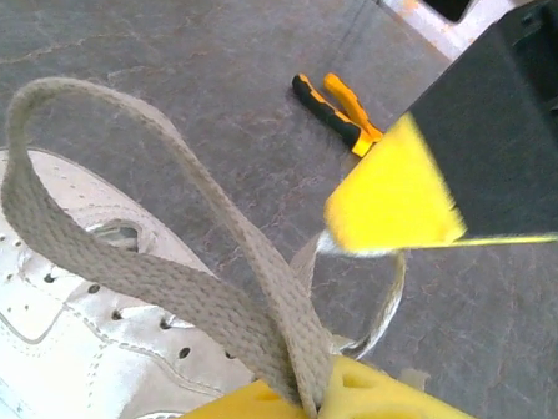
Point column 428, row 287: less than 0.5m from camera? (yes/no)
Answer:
Yes
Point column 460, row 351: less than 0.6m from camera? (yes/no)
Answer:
Yes
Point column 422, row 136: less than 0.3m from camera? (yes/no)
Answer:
Yes
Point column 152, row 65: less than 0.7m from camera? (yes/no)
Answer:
Yes
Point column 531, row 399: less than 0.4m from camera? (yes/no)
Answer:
Yes
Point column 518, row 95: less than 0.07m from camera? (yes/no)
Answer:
No
